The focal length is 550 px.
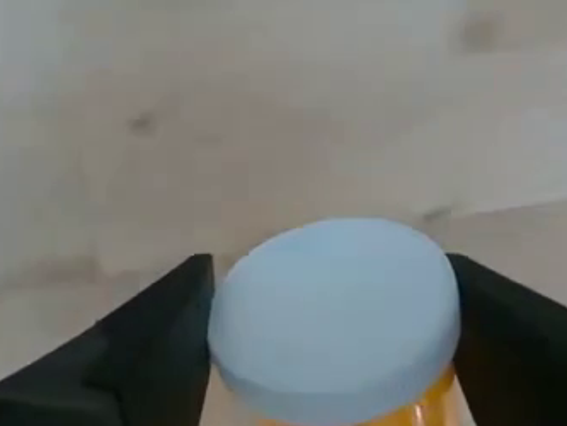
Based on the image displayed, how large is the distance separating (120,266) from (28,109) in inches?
1.71

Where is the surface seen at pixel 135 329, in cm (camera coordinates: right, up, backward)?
(-2.0, -1.6, -7.5)

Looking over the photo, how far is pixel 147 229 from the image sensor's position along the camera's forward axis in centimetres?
13.8

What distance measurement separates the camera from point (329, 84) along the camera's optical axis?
13.8cm

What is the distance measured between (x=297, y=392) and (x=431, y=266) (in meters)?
0.03

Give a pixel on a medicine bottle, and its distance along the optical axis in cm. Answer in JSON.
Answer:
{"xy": [339, 343], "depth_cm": 8.7}

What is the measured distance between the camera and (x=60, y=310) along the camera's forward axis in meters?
0.14

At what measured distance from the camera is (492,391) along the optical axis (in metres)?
0.09

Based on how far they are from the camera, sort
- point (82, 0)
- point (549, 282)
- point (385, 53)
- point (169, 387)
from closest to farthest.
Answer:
1. point (169, 387)
2. point (82, 0)
3. point (385, 53)
4. point (549, 282)

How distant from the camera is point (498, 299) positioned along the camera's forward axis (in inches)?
3.33

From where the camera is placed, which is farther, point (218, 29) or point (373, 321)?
point (218, 29)

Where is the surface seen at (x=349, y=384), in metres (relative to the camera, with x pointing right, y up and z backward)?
(0.010, -0.025, -0.082)

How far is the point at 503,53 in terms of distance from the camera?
0.489 ft

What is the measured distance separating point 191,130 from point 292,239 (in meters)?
0.05

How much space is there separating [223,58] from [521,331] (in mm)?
88

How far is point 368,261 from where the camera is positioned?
96 millimetres

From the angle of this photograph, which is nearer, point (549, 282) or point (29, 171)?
point (29, 171)

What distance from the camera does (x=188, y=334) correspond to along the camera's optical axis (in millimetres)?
84
